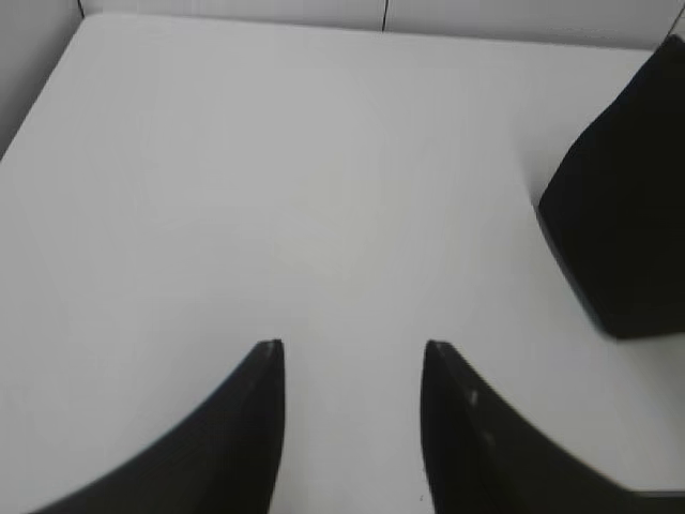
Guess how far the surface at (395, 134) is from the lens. 55.7 cm, roughly.
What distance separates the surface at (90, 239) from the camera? The depth is 44.1 cm.
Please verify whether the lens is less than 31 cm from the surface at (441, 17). no
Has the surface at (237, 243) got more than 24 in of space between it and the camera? no
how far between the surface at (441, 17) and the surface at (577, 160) Around 32.1 cm, point to point.
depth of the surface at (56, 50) Roughly 60.9 cm from the viewpoint.
